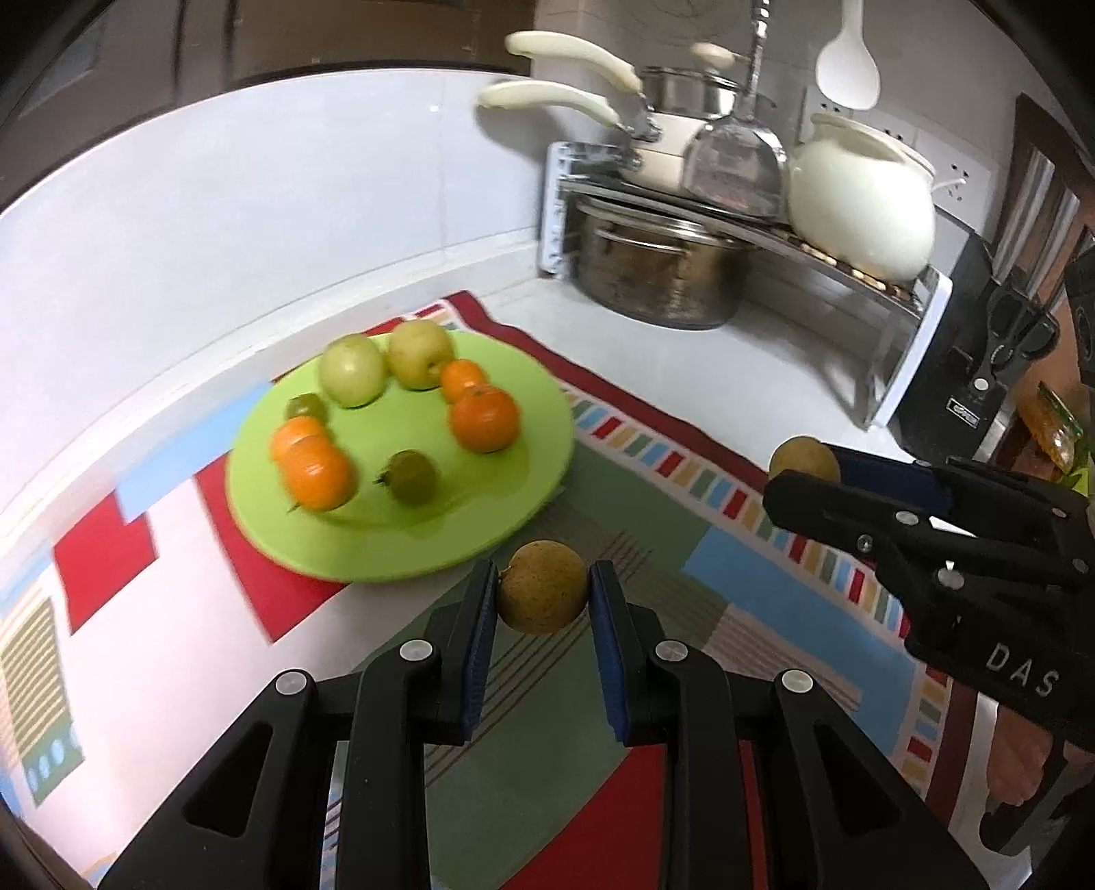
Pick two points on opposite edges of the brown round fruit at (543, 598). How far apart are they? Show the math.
Actual span ≈ 2.7 cm
Endpoints: (543, 540), (543, 635)
Span in the image = 635 − 540 = 95 px
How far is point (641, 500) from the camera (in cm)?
23.8
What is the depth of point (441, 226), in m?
0.35
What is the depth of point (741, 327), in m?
0.43
